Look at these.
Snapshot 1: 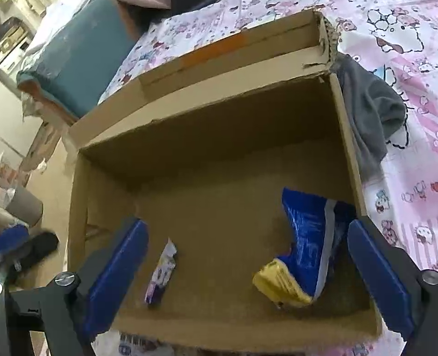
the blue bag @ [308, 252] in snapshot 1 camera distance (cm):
21
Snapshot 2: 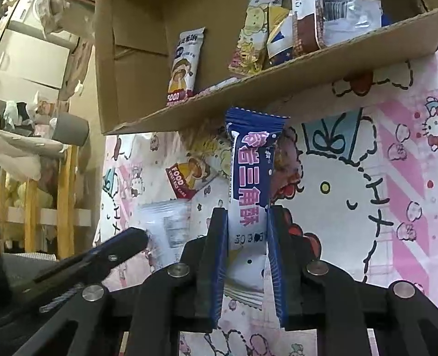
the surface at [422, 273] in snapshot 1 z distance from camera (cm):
7
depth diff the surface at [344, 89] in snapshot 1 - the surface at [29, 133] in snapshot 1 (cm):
-203
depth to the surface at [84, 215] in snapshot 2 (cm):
150
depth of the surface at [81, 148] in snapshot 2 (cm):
170
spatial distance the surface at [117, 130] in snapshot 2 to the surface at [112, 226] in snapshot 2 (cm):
19
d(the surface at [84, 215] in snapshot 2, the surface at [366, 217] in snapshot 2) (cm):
160
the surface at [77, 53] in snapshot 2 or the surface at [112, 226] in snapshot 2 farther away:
surface at [77, 53] in snapshot 2
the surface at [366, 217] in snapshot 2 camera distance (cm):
18
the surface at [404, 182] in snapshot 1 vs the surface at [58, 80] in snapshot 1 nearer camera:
surface at [404, 182] in snapshot 1
